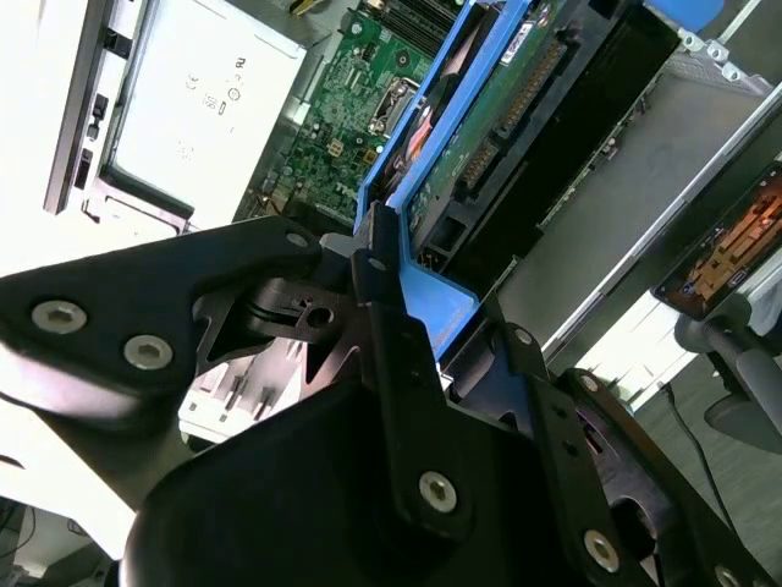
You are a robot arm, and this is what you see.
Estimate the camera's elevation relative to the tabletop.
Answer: It's 29.3 cm up.
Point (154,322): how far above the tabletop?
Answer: It's 23.2 cm up.
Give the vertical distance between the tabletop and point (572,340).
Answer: Its height is 3.5 cm.
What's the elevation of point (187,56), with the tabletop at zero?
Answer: Its height is 0.0 cm.
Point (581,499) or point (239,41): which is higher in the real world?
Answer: Point (581,499) is higher.
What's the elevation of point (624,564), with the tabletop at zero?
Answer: Its height is 25.9 cm.
